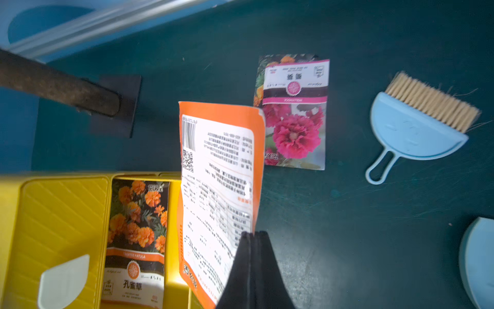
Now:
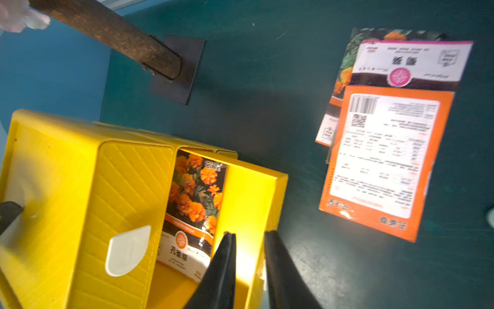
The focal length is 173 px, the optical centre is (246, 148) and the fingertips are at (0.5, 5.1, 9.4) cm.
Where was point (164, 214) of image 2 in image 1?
[105, 243]
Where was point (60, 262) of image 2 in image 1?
out of view
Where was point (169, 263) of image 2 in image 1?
[123, 299]
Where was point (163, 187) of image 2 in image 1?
[100, 216]
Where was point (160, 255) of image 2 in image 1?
[112, 293]
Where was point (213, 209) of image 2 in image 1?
[161, 228]
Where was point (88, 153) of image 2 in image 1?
[8, 195]
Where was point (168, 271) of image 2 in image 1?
[123, 307]
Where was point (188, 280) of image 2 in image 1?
[145, 308]
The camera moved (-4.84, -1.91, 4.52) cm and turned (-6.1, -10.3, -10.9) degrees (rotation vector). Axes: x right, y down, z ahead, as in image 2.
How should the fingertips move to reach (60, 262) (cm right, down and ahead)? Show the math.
In image 1: out of view, so can't triangulate
Estimated depth ≈ 14.3 cm
Right of the camera ≈ -15.3 cm
Down from the camera ≈ 8.8 cm
From the fingertips = (right, down, depth) - fingertips = (-15.3, 8.8, 14.3) - (0.5, 5.1, 9.4) = (-15.8, 3.7, 4.9) cm
Between the fingers? no
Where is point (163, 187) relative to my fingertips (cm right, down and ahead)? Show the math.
In image 1: (100, 216)
Lens distortion: small
Corrected for the turn = (100, 216) rotated by (6.1, 10.3, 10.9) degrees = (143, 167)
Disparity in x = 143 - 163 = -20 px
Pixels from centre = 143 - 246 = -103 px
Depth = (focal length × move right - pixels from centre × move ahead) / disparity = (173 × (-4.84) - (-103) × 4.52) / (-20) = (-837.32 - (-465.56)) / (-20) = -371.76 / (-20) = 18.6 cm
Right of the camera ≈ -8.9 cm
Down from the camera ≈ 3.9 cm
From the fingertips = (right, down, depth) - fingertips = (-8.9, 3.9, 18.6) - (0.5, 5.1, 9.4) = (-9.4, -1.2, 9.2) cm
Between the fingers? no
